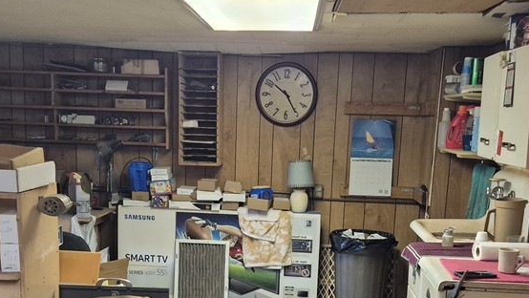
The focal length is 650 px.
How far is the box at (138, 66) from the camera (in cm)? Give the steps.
Edge pixels: (120, 67), (159, 67)
True size ≈ 28.8 cm
Apparent size = 159 - 120 = 39 px
Depth = focal length × true size / apparent size = 650 × 28.8 / 39 = 480.0 cm
